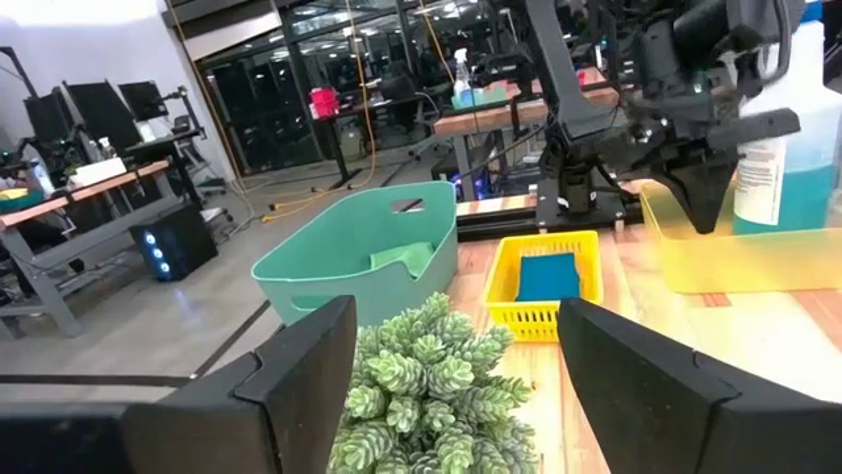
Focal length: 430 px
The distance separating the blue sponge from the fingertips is 411 millimetres.
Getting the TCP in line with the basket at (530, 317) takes 93 millimetres to the right and 155 millimetres down.
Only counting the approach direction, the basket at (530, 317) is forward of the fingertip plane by 266 millimetres.
